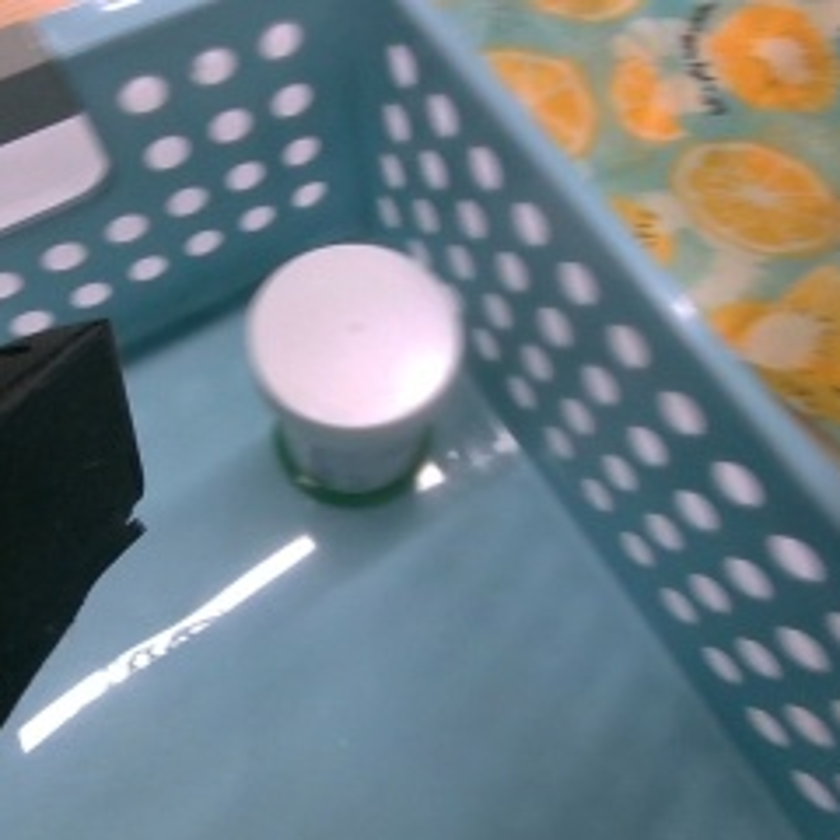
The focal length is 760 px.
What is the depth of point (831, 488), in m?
0.115
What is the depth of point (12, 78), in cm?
13.1
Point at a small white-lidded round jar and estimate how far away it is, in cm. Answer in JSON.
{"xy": [355, 365], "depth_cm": 14.5}
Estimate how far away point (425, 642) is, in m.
0.180
